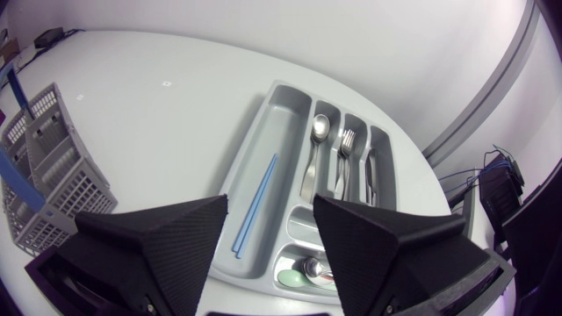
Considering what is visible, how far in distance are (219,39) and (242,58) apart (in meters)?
0.13

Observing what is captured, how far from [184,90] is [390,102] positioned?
2.249 feet

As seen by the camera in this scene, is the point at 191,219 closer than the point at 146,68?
Yes

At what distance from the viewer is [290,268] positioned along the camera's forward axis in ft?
0.76

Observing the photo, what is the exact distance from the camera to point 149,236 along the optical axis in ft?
0.14

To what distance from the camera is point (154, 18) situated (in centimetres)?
49.5

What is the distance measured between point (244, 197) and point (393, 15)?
0.62 meters

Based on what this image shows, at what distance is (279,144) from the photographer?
14.23 inches

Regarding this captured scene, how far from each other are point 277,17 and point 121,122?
487 mm

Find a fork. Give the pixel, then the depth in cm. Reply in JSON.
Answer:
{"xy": [344, 149], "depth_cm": 38.4}

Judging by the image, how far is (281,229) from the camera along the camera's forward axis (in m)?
0.23

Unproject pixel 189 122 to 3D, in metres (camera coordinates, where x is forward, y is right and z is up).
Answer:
(0.337, -0.151, 0.046)

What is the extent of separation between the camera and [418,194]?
39.4 centimetres

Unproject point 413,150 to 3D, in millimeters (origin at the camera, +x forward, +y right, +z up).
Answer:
(504, 430, -8)

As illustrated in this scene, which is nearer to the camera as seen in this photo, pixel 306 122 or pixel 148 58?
pixel 306 122

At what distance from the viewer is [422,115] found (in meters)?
0.65

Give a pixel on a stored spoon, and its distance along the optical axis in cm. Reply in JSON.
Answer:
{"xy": [318, 132], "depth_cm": 38.7}

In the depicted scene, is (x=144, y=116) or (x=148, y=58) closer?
(x=144, y=116)

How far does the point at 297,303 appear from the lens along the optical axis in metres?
0.20
